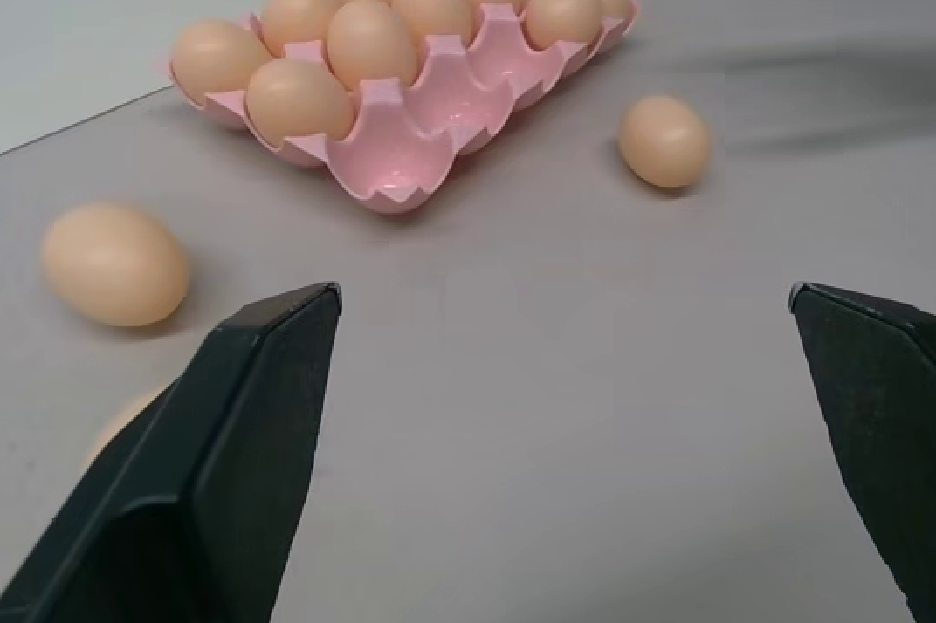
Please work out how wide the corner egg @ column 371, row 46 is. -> 3.7 cm
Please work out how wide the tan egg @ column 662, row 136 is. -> 4.3 cm
